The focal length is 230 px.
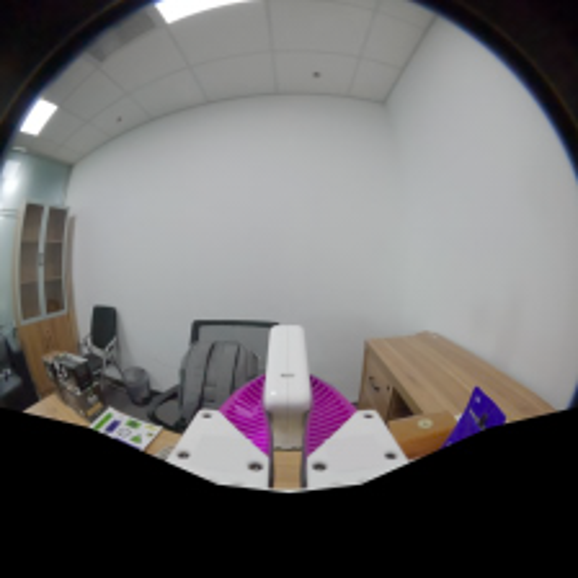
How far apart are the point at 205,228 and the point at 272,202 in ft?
1.552

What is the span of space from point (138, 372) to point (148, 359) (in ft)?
0.539

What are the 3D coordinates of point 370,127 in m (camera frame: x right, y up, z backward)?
(0.616, 1.223, -1.308)

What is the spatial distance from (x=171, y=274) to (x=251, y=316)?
0.637 metres

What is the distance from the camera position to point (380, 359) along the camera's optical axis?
33.67 inches

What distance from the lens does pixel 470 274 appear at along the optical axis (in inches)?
31.76

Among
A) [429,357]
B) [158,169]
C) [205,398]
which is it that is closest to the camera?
[205,398]

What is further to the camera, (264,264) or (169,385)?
(169,385)

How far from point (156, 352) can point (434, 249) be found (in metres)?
2.062

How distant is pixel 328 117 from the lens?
129.5 cm

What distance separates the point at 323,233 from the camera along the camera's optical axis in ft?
4.602

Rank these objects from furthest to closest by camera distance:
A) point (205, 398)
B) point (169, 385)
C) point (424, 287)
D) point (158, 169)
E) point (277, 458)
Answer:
point (169, 385)
point (158, 169)
point (424, 287)
point (205, 398)
point (277, 458)

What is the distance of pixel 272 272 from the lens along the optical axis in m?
1.426

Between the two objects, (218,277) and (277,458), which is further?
(218,277)

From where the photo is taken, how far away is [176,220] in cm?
138.0

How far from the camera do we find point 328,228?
4.592ft

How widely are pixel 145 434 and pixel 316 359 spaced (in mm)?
1249

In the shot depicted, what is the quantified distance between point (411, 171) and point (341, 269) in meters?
0.864

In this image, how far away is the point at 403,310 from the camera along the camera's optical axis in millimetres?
1464

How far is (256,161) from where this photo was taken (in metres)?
1.339

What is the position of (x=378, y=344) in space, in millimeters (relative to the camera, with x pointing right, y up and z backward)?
(430, -273, -1015)

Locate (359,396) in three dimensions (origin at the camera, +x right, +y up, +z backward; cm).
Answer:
(39.0, -59.5, -110.4)

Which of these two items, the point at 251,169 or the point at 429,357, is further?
the point at 251,169
